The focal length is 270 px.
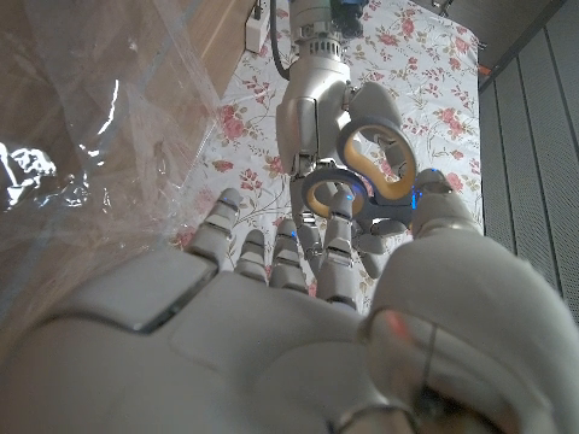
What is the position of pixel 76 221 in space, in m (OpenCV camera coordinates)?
(-0.258, 0.006, 0.367)

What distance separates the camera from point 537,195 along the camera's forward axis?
1.294 metres

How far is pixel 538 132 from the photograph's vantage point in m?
1.383

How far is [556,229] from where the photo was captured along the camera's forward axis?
1.151m

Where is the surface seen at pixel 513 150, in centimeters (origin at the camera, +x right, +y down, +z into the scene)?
(140.5, -39.1, 152.9)

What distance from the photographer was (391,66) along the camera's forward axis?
934 millimetres

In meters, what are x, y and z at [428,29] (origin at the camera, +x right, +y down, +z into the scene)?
(0.561, -0.694, 1.033)

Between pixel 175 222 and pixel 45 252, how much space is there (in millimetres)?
325

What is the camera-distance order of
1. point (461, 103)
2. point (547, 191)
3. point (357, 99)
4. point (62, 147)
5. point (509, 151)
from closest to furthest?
1. point (357, 99)
2. point (62, 147)
3. point (461, 103)
4. point (547, 191)
5. point (509, 151)

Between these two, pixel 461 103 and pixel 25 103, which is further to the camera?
pixel 461 103

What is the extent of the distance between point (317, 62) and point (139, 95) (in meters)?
0.289

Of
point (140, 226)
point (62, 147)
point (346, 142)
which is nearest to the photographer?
point (346, 142)

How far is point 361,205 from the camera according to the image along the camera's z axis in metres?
0.206

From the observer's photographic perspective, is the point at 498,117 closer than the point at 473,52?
No

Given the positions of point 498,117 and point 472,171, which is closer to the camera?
point 472,171

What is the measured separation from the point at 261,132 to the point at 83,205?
0.487 metres

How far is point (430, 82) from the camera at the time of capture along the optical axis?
93.8 cm

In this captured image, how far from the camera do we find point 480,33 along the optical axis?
1680mm

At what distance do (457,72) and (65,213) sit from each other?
1221 mm

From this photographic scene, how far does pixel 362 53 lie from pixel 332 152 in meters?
0.841

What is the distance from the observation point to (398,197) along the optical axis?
0.643 feet

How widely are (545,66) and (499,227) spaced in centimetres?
93.0

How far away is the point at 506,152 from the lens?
1.578 m
